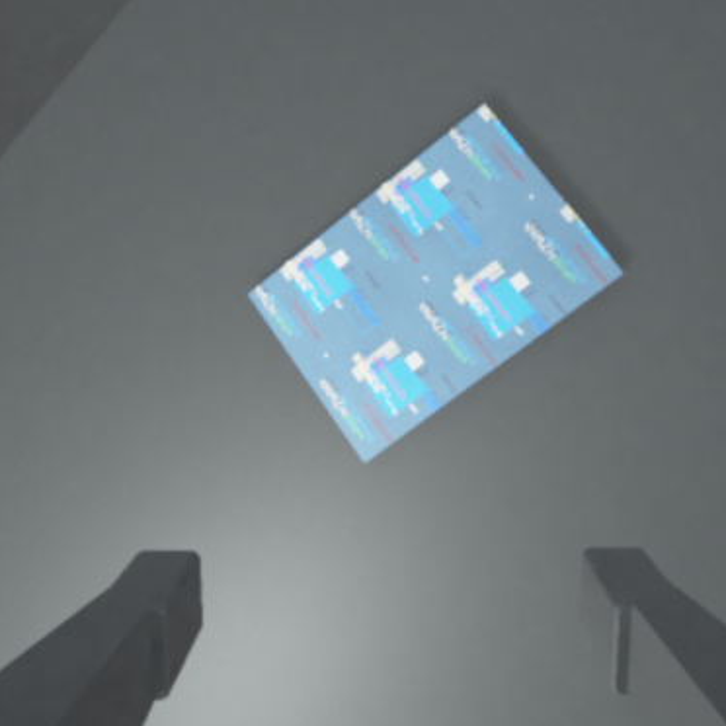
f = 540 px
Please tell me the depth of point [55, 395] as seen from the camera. 442 mm
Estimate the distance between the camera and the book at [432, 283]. 350 mm
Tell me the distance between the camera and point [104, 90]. 413 mm
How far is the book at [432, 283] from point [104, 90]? 300 mm
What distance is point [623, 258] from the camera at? 326 mm
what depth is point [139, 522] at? 431 mm
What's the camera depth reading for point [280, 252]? 386 mm
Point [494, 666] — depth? 370 mm
